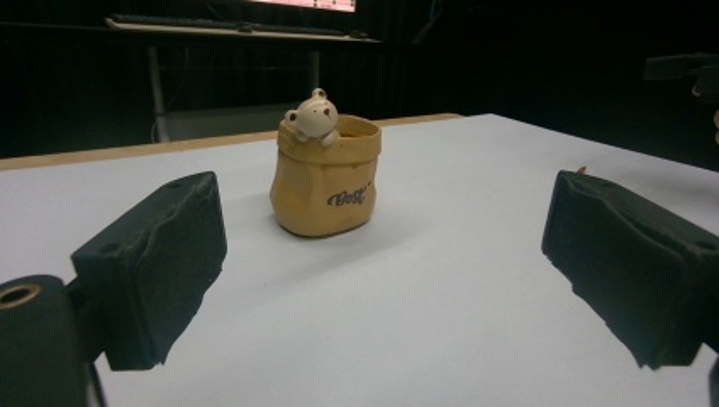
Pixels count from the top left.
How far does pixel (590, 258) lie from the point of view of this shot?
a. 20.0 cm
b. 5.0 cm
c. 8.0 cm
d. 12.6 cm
c.
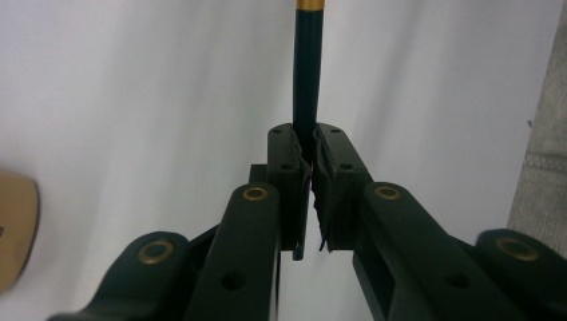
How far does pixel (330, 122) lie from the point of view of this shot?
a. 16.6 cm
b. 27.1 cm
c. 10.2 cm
a.
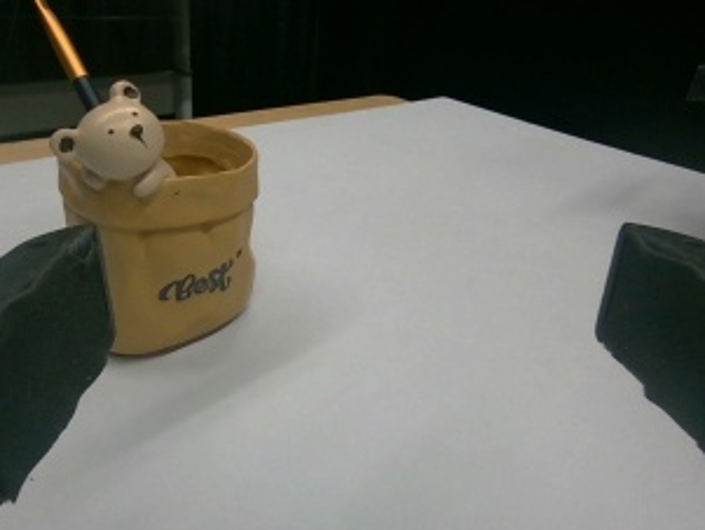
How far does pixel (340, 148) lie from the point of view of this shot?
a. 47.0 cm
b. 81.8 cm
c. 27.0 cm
a.
